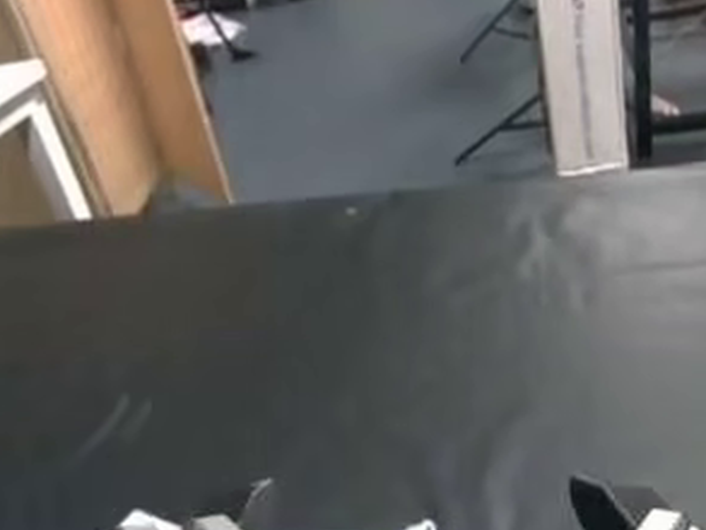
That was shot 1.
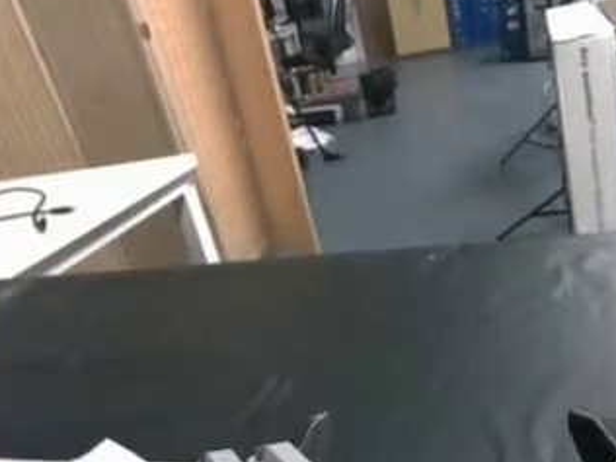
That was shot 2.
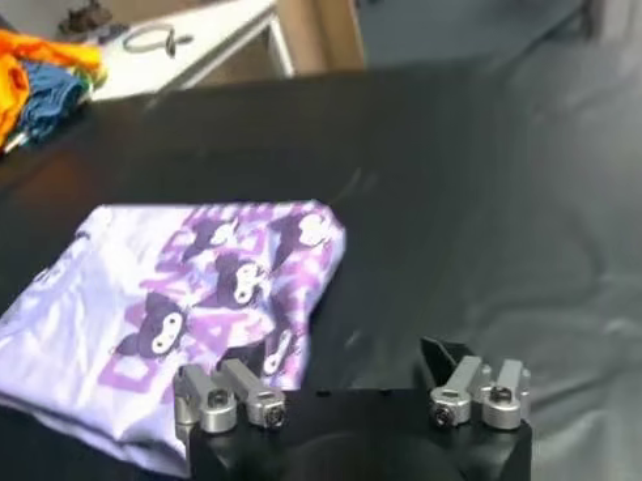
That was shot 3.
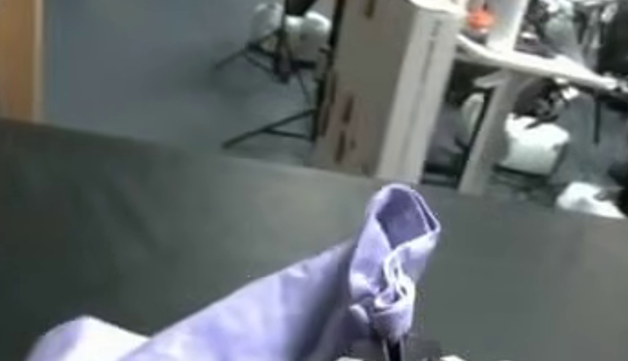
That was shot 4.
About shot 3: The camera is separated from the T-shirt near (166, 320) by 27.8 cm.
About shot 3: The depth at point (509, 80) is 42.8 cm.
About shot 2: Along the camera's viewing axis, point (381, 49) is 693.6 cm out.
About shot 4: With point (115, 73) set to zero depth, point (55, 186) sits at -250.9 cm.
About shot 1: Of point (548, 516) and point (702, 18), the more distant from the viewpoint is point (702, 18).
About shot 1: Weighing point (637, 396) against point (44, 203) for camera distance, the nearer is point (637, 396).
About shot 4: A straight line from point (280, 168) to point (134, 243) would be 19.7 cm long.
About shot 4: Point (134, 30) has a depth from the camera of 368.4 cm.
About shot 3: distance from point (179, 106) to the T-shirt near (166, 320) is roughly 48.5 cm
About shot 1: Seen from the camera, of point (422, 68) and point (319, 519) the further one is point (422, 68).
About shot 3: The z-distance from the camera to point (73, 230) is 48.0 cm.
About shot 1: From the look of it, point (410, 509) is 33.0 cm from the camera.
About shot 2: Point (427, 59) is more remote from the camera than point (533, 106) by 278.5 cm.
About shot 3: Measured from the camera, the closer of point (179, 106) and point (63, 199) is point (63, 199).
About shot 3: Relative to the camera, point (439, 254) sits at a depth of 29.2 cm.
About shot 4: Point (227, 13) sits 456.0 cm from the camera.
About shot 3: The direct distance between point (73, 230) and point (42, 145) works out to 38.0 cm.
